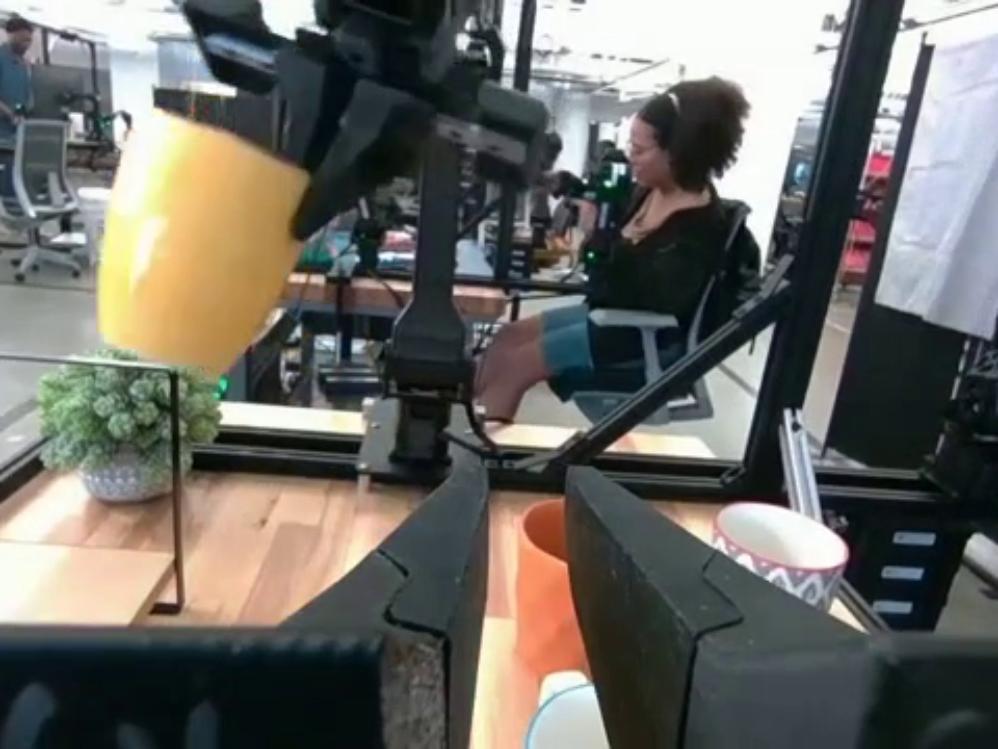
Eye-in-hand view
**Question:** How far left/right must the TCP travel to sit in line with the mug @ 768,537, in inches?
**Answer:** right: 7

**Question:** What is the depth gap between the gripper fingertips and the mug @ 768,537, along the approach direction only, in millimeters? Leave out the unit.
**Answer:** 294

